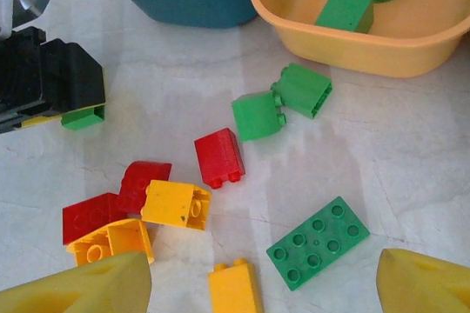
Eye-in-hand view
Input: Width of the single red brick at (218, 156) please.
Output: 1.3 in.
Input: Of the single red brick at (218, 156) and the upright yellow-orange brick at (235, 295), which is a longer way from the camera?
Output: The single red brick.
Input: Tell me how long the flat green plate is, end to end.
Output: 2.5 in.
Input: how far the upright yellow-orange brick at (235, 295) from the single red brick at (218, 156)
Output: 4.0 in.
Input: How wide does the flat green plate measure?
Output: 1.2 in.
